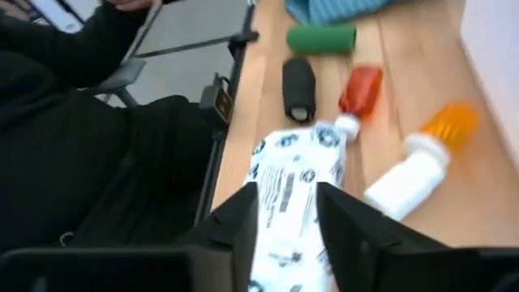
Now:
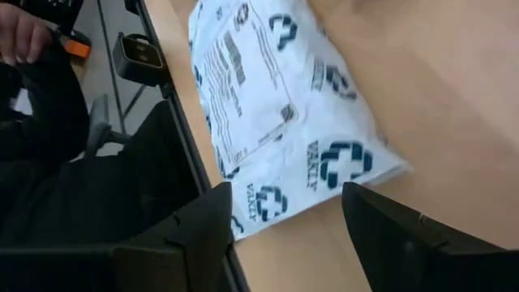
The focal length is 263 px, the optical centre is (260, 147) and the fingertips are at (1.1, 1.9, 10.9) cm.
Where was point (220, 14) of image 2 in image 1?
[296, 159]
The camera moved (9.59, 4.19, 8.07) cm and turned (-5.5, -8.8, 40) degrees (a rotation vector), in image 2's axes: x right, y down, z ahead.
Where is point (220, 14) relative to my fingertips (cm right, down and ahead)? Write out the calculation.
Match in image 1: (296, 159)
Lens distortion: small
Corrected for the turn = (296, 159) rotated by (5.5, 8.8, -40) degrees = (326, 95)
Shift in x = 326 - 220 = 106 px
Pixels from centre = 326 - 260 = 66 px
Depth = (focal length × move right - pixels from centre × move ahead) / shift = (263 × 9.59 - 66 × 8.07) / 106 = (2522.17 - 532.62) / 106 = 1989.55 / 106 = 18.8 cm
Right of the camera = (x - centre x) × depth / focal length = (220 - 260) × 18.8 / 263 = -2.9 cm
Down from the camera = (y - centre y) × depth / focal length = (14 - 147) × 18.8 / 263 = -9.5 cm
From the fingertips = (right, down, depth) - fingertips = (-2.9, -9.5, 18.8) - (1.1, 1.9, 10.9) = (-4.0, -11.4, 7.9) cm
If I closed now, would that point be between the fingertips? no
